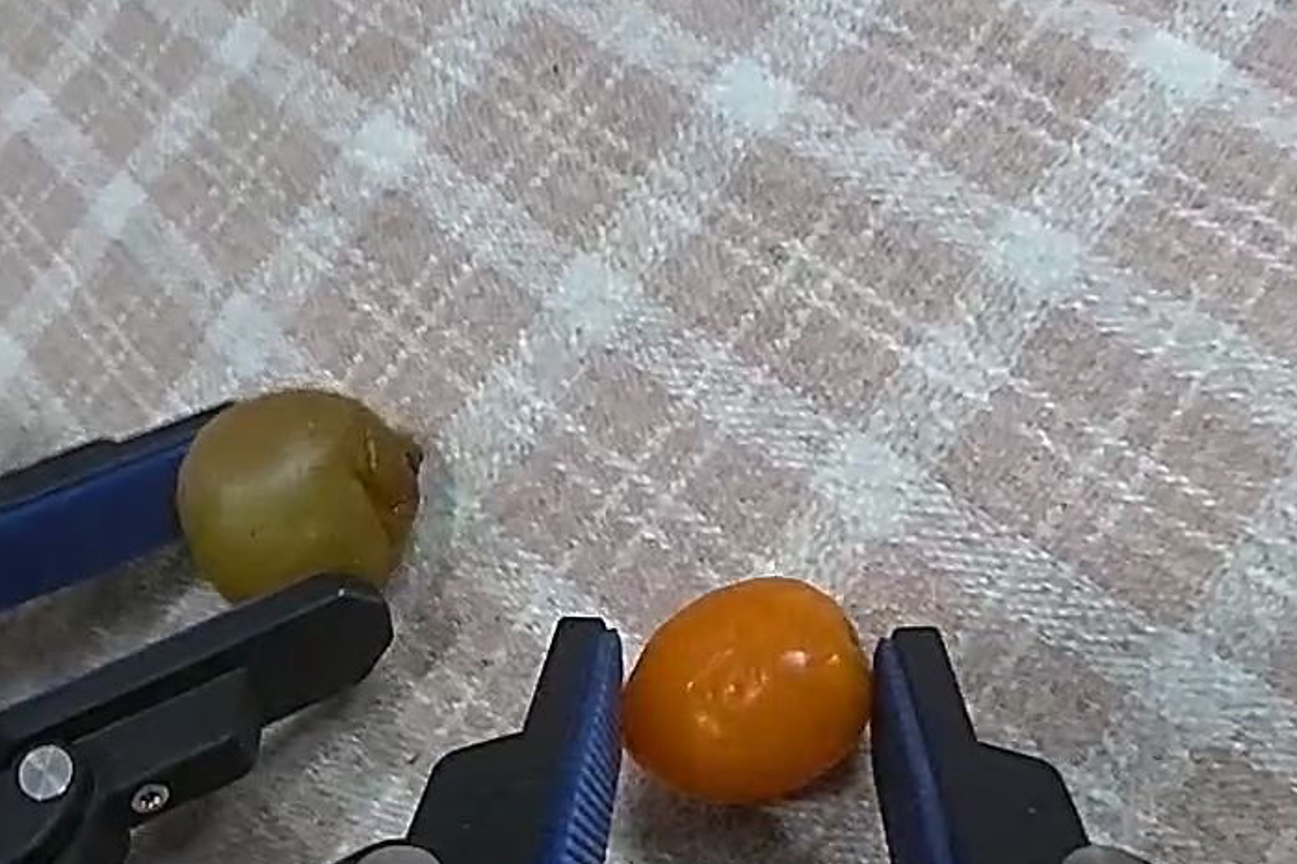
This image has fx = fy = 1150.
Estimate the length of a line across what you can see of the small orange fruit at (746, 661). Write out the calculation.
Actual span ≈ 2.6 cm
Edges: (746, 580), (746, 803)
Span in pixels = 803 − 580 = 223 px
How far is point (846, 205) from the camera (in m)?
0.159
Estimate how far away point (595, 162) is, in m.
0.171
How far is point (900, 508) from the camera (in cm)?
14.5
